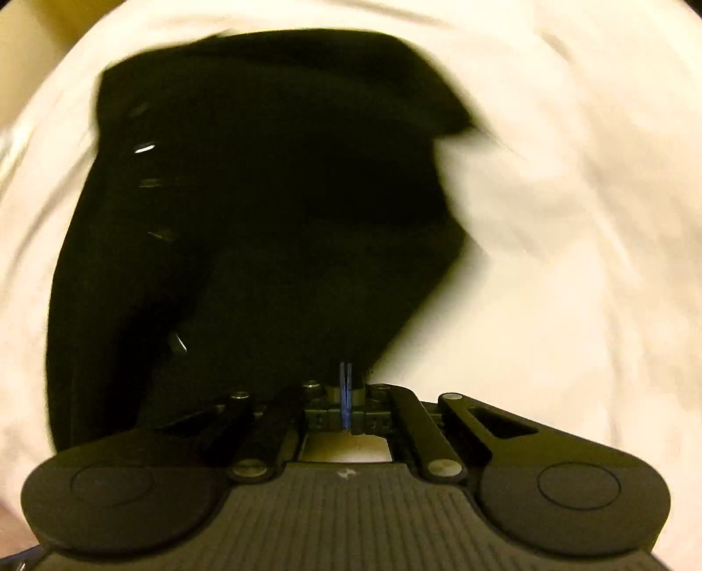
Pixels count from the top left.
Tell me the distance from the viewpoint to the white bedding @ (548, 263).
Close to 16.6cm.
the point at (520, 210) further from lens than the point at (510, 503)
(Y/N)
Y.
Quick one: the point at (462, 145) or the point at (568, 367), which is farther out from the camera?
It's the point at (462, 145).
How far is the point at (578, 83) from where the picture was taken?
Its depth is about 19.1cm.
Range to the point at (613, 243)?
16.4cm.
Depth of the point at (618, 359) from the viewer?
Around 14.0cm.
